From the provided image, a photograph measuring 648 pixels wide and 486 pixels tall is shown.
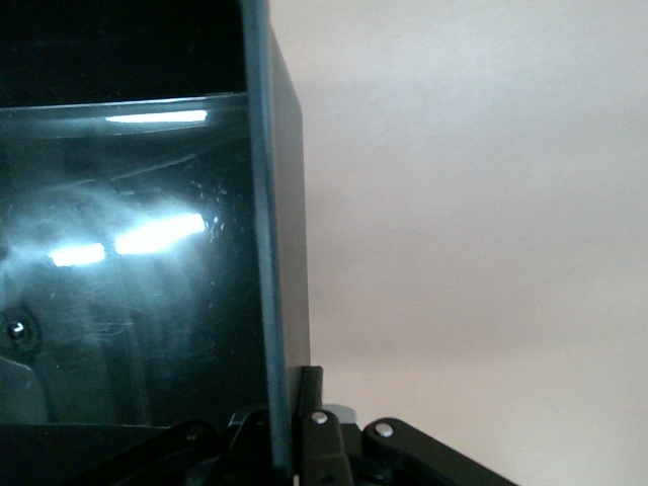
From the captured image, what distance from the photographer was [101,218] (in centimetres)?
19.1

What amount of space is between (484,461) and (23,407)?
1.411 feet

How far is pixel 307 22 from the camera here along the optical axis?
319 mm

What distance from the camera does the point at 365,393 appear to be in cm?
40.4

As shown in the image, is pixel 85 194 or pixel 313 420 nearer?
pixel 313 420

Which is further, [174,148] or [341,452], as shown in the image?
[174,148]

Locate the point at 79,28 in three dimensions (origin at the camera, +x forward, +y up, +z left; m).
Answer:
(0.125, 0.069, 0.079)

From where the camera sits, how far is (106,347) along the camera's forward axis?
0.204m

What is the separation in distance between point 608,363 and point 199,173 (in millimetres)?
444

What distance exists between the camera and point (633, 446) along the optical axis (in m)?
0.429

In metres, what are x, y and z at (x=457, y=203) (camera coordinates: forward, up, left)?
(0.359, 0.038, -0.120)

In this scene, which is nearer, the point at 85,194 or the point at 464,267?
the point at 85,194

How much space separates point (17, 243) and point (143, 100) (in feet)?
0.327

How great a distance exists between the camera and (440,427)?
41.7 centimetres

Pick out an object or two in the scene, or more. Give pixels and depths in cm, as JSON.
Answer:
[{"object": "box", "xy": [132, 253], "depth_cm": 19.3}]

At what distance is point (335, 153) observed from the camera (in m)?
0.345

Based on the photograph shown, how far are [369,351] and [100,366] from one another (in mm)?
251

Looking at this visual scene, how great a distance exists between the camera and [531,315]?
38.9 centimetres
